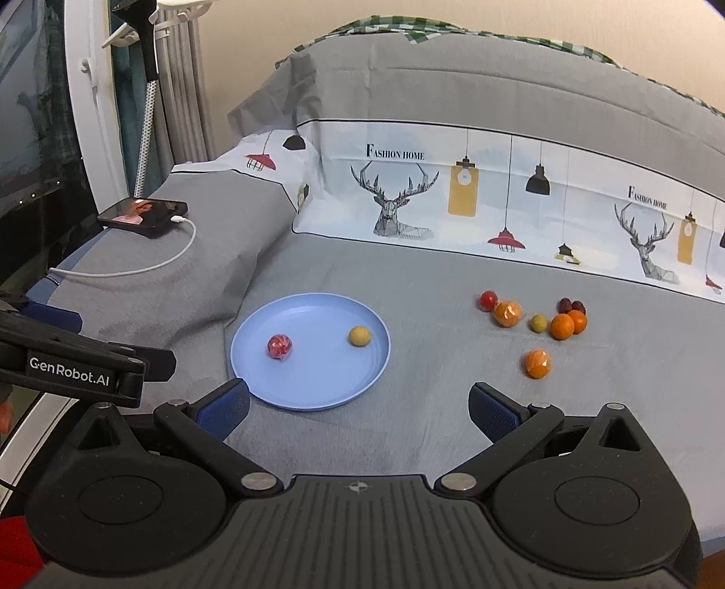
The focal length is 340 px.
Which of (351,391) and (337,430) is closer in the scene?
(337,430)

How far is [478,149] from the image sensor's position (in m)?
0.646

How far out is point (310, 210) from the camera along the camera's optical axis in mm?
724

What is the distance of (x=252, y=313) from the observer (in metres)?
0.496

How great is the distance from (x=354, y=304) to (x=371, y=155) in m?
0.403

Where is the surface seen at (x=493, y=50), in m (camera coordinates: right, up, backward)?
(0.284, 0.545, -0.537)

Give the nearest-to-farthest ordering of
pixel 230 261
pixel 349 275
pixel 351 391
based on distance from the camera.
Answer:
pixel 351 391, pixel 230 261, pixel 349 275

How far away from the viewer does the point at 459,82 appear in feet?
1.939

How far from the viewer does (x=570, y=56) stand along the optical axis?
48.5 cm

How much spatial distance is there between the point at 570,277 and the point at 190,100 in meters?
1.167

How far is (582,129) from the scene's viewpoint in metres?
0.550

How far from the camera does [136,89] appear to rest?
64.8cm

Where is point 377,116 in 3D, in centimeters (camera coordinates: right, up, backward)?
(3.7, 41.2, -66.4)

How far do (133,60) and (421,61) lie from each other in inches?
31.11

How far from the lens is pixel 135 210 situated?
0.409 metres

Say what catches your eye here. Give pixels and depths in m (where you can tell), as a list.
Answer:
- red tomato (488, 300): 0.490 m
- phone (142, 216): 0.391 m
- plate (254, 389)
- grey bedspread (408, 435): 0.339 m
- wrapped orange (538, 362): 0.382 m
- yellow-green ball (360, 336): 0.430 m

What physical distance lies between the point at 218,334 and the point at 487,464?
43.7 centimetres
